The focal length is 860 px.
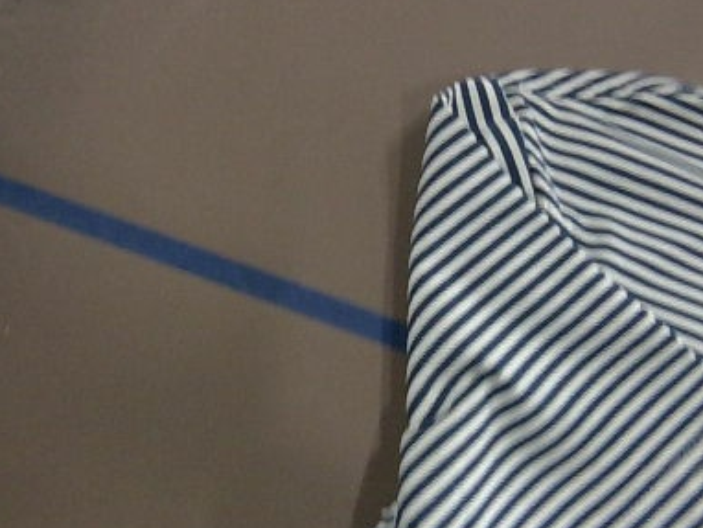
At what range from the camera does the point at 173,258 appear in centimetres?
29.2

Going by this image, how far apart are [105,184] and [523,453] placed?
0.168 m

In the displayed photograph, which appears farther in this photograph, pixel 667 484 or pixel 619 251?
pixel 619 251

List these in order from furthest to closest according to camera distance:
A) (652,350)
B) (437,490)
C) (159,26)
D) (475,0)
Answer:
(475,0), (159,26), (652,350), (437,490)

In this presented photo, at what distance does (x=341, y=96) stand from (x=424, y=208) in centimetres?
5.6

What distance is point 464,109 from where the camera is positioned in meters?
0.319

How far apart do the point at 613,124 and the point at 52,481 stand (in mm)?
239

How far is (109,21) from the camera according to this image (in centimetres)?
32.3

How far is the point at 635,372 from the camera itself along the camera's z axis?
0.291 m

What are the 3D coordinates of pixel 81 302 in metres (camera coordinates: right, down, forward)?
(-0.089, 0.013, 0.282)

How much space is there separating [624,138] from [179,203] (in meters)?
0.170

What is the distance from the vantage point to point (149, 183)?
301mm

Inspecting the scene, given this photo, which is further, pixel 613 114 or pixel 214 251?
pixel 613 114

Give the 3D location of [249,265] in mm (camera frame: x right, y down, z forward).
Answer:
(-35, 1, 295)

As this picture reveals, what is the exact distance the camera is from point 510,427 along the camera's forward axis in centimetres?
27.6

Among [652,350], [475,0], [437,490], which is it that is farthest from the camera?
[475,0]

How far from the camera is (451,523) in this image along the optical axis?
263 mm

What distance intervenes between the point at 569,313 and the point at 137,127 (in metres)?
0.166

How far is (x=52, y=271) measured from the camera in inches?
11.18

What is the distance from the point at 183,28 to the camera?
1.072 ft

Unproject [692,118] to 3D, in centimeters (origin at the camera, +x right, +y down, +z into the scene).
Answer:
(13.4, -5.7, 34.0)

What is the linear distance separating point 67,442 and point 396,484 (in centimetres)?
10.5
